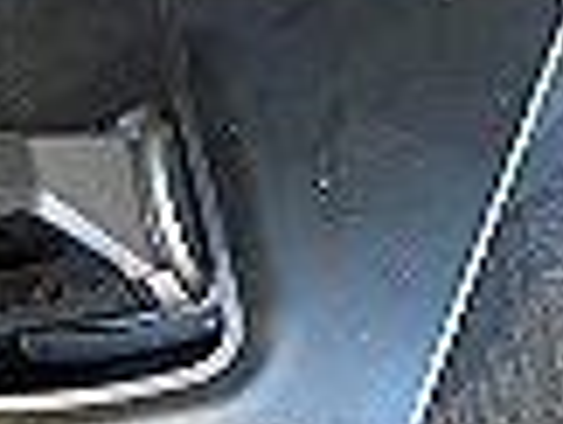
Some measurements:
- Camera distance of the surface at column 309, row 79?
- 41.3cm
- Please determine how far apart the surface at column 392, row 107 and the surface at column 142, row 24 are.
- 20.1cm
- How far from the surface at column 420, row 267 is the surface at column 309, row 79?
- 13.9cm
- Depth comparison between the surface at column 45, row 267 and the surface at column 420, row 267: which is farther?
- the surface at column 420, row 267
